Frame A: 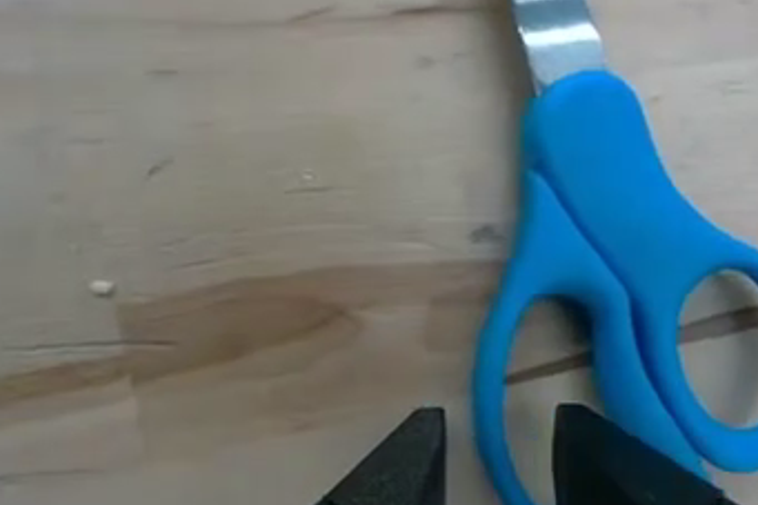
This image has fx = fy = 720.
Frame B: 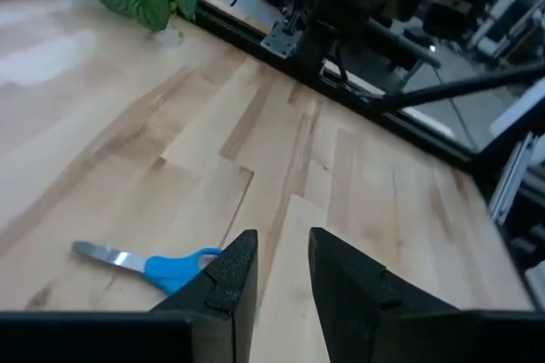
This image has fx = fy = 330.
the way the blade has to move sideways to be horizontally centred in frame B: right.
